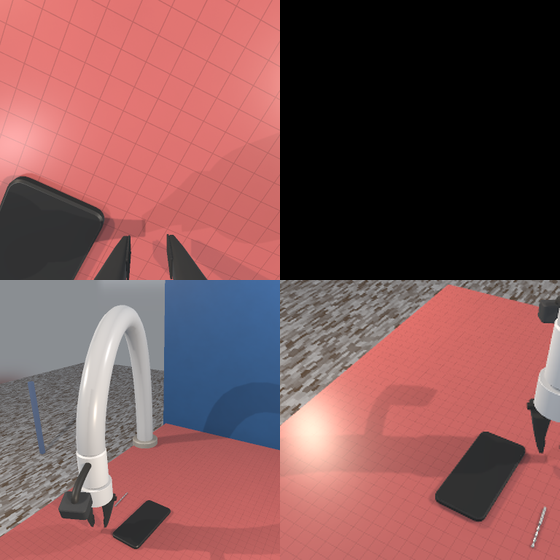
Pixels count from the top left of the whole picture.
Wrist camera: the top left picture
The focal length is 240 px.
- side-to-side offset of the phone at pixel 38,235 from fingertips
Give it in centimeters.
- Left: 7.9 cm.
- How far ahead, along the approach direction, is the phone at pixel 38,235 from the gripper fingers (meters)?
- 0.009 m.
